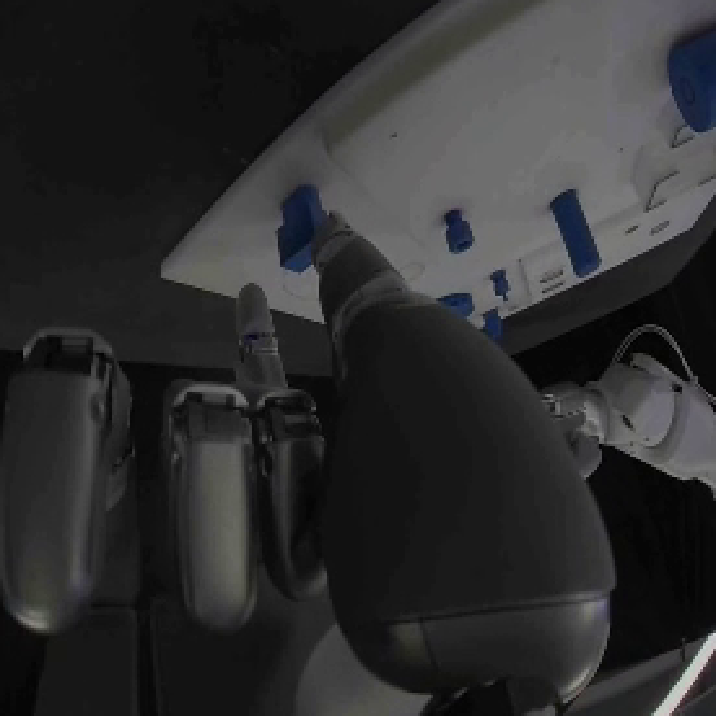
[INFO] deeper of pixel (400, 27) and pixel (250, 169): Pixel (250, 169)
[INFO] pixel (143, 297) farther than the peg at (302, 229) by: 50 millimeters
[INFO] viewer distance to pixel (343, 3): 85 millimeters
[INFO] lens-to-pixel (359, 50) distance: 101 millimeters
